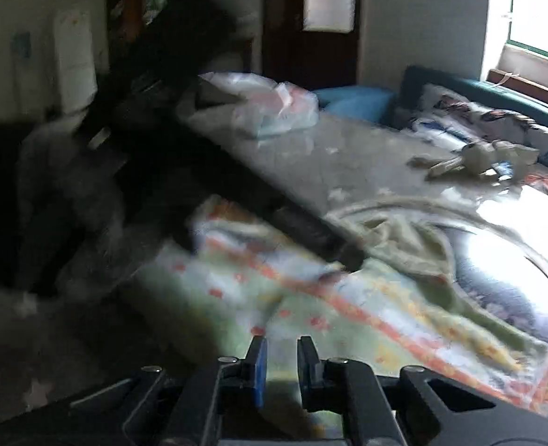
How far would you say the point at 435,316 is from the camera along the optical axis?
0.201 meters

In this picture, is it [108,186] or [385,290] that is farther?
[385,290]

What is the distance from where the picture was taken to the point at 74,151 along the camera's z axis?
0.145m

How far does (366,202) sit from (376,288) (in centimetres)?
15.4

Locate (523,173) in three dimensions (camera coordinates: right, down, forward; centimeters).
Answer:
(39.4, -9.3, 45.0)

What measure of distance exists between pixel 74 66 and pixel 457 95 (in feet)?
12.718

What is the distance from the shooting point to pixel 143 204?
5.98 inches

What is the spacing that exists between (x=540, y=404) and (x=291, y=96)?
0.510 meters

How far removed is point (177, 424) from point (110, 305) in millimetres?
186

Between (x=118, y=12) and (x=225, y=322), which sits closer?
(x=225, y=322)

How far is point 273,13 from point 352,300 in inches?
99.43

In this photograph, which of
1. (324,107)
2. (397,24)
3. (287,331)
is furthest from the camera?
(397,24)

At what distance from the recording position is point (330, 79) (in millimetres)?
2187

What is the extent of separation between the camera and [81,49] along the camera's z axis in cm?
326.3

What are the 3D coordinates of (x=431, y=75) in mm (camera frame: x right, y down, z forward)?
(807, -795, 1576)

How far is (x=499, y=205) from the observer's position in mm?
367

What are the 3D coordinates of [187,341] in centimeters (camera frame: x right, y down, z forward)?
(-4.8, 6.4, 18.0)

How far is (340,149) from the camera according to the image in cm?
47.8

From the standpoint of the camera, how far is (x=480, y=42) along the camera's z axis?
4.519 feet

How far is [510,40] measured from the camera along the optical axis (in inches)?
65.17

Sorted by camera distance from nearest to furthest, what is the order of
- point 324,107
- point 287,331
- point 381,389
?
point 381,389 < point 287,331 < point 324,107

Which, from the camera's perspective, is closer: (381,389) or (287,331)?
(381,389)

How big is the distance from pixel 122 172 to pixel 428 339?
0.613 ft
